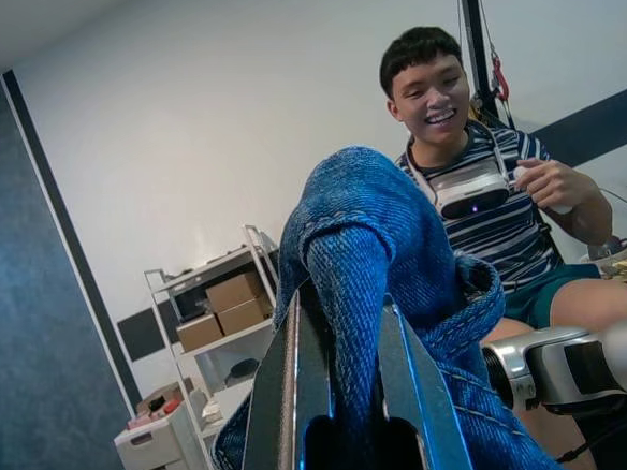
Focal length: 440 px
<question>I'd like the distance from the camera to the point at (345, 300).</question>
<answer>About 7.5 cm.</answer>
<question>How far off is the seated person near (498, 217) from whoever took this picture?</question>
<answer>About 95.8 cm.</answer>
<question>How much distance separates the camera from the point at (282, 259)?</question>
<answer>About 11.8 cm.</answer>
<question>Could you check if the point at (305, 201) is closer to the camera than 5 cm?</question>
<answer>No.</answer>
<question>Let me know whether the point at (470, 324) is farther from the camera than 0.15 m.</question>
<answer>No.</answer>
